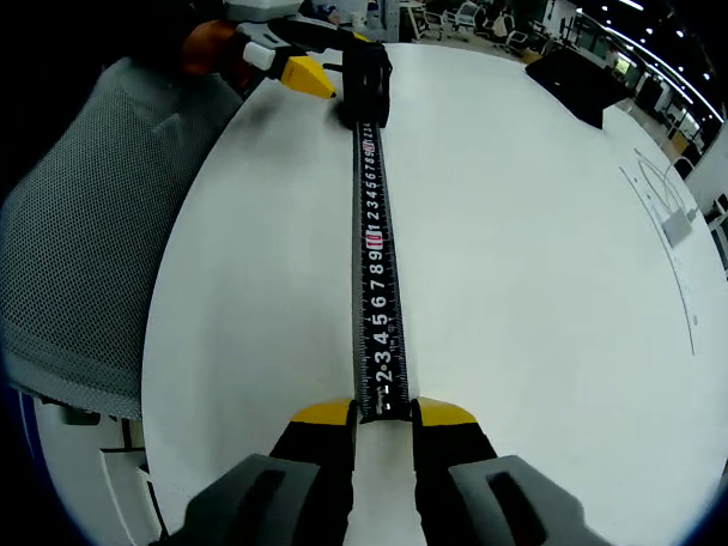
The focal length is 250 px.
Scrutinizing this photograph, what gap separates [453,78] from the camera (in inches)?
11.56

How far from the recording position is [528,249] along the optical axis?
157mm

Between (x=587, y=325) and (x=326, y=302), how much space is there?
0.609 ft

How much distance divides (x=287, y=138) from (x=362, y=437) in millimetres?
266

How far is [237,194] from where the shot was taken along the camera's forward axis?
199 millimetres

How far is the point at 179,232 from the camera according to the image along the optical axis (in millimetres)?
189

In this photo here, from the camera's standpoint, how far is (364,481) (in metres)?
0.103

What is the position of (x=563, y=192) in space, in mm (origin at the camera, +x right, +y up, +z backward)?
(192, 81, -182)

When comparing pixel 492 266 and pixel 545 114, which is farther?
pixel 545 114

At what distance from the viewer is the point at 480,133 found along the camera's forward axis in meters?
0.219

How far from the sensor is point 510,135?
22.0cm

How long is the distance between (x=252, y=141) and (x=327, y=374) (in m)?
0.251

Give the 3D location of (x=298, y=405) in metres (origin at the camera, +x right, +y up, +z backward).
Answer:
(-0.037, -0.073, -0.125)

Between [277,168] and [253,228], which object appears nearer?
[253,228]

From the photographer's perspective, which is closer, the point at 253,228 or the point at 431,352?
the point at 431,352

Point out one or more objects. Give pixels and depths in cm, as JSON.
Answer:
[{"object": "case", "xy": [369, 84], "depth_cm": 18.1}, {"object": "blade", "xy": [375, 238], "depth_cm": 15.2}]

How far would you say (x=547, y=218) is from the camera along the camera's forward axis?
16.8 cm

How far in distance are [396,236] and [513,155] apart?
0.533 feet
